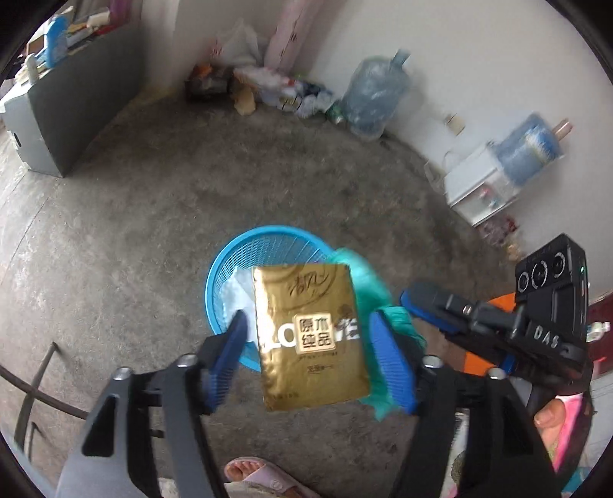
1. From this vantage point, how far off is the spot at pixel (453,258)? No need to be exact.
90 centimeters, roughly.
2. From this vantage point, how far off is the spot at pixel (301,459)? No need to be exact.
44 centimeters, roughly.
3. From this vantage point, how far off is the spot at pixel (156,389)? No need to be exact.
7 centimeters, roughly.
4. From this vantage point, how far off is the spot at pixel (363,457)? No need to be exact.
49 centimeters, roughly.
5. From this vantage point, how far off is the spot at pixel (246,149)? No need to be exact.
72 centimeters, roughly.
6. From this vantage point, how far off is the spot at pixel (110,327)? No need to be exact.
40 centimeters, roughly.
